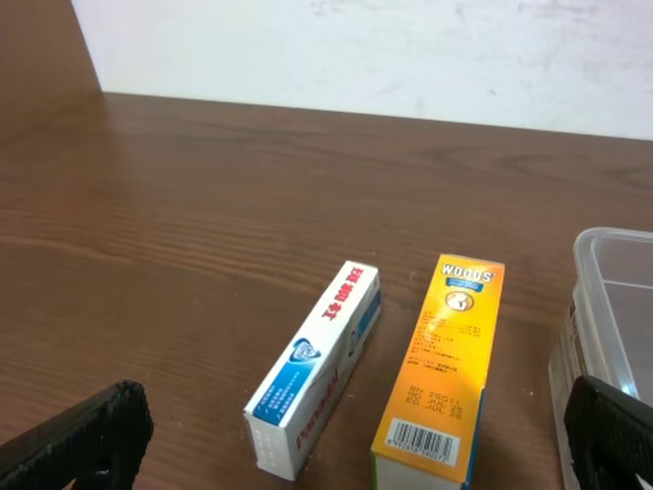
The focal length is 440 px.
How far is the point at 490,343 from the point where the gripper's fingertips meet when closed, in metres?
0.15

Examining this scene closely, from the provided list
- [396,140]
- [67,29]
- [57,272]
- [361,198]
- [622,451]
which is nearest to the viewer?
[622,451]

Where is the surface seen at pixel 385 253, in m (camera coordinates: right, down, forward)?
(0.051, 0.007, 0.375)

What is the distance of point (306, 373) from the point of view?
0.730 feet

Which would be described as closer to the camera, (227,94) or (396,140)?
(396,140)

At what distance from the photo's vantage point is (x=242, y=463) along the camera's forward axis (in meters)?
0.24

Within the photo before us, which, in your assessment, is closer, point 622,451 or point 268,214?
point 622,451

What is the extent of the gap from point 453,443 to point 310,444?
3.42 inches

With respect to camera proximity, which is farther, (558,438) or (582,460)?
(558,438)

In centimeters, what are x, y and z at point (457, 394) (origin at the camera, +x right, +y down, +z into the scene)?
(6.1, 6.9, 20.2)

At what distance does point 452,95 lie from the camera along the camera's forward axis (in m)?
0.55

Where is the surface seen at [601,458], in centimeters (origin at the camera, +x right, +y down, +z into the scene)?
(4.8, 3.7, 7.4)

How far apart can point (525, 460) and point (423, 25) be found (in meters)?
0.47

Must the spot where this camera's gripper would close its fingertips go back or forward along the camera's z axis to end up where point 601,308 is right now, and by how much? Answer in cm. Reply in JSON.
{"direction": "forward", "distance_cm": 9.2}

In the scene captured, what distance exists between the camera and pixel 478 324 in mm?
233

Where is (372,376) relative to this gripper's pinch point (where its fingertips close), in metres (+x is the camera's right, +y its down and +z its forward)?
(0.026, 0.050, 0.186)

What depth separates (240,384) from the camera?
0.28 m

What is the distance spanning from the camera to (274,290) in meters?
0.34

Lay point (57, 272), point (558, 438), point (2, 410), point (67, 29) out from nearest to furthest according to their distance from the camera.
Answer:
1. point (558, 438)
2. point (2, 410)
3. point (57, 272)
4. point (67, 29)

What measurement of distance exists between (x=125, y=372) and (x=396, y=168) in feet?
1.09

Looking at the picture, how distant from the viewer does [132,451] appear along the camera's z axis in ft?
0.31

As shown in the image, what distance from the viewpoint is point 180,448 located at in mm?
249

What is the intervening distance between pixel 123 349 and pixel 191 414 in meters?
0.08

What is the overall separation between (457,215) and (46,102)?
0.58 m

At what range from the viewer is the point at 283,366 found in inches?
8.93

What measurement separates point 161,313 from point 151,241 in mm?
93

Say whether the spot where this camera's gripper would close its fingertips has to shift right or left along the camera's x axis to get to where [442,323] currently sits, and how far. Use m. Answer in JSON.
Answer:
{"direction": "right", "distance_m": 0.059}
